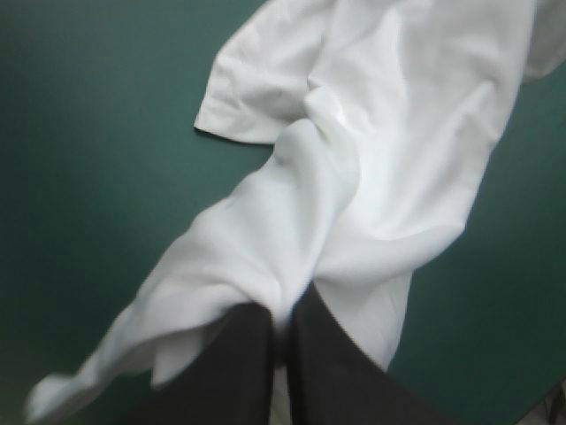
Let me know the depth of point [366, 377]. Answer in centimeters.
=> around 7.1 centimeters
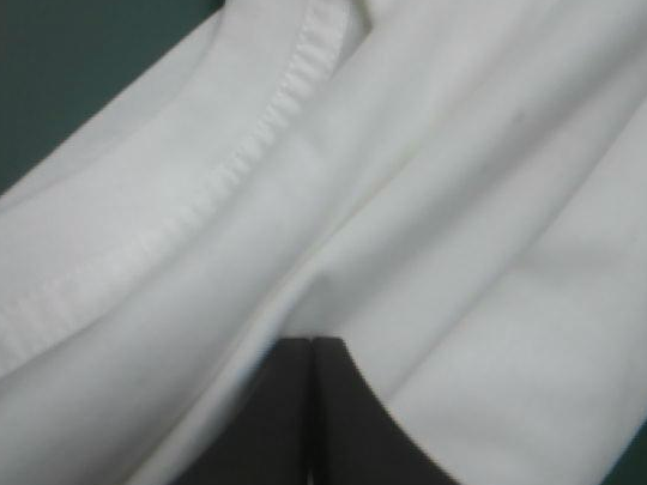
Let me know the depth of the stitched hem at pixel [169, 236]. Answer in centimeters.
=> around 11.4 centimeters
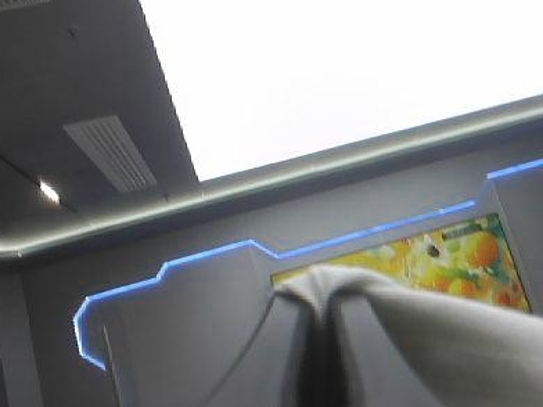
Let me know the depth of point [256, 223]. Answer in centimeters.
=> around 269.8 centimeters
